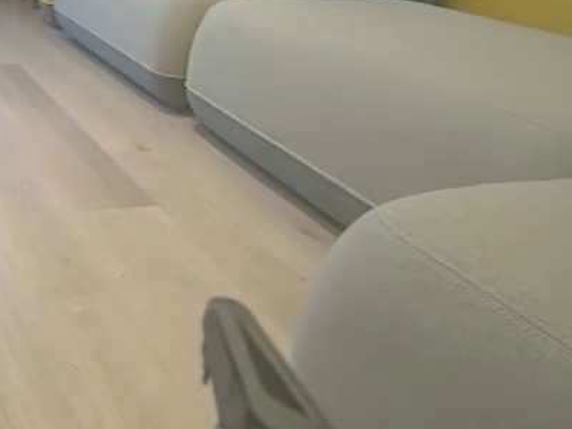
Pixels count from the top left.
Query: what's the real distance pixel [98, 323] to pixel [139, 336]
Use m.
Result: 0.064 metres.
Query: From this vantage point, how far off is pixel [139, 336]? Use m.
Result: 0.998 metres.
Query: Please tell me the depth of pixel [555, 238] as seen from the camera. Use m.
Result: 0.614 metres.
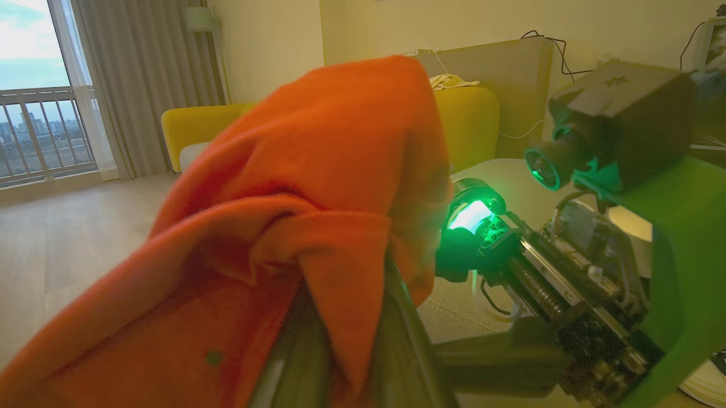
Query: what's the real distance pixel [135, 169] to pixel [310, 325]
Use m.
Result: 3.943 metres.
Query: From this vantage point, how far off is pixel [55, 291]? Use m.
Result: 1.120 metres.
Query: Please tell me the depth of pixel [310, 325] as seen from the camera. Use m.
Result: 0.067 metres.
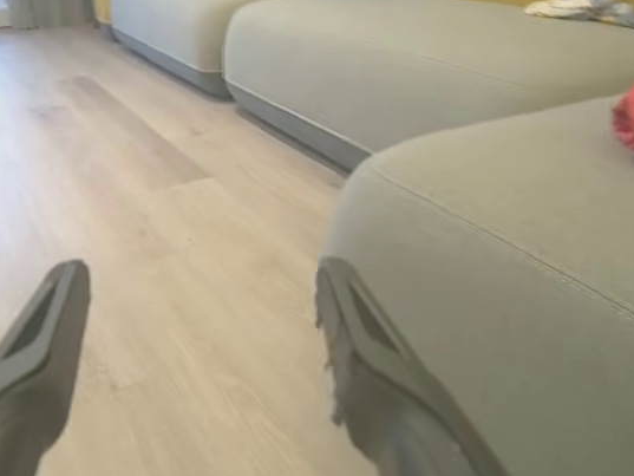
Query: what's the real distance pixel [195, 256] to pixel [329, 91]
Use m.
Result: 0.538 metres.
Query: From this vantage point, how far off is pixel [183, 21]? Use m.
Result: 1.929 metres.
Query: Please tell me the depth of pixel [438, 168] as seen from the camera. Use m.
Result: 0.618 metres.
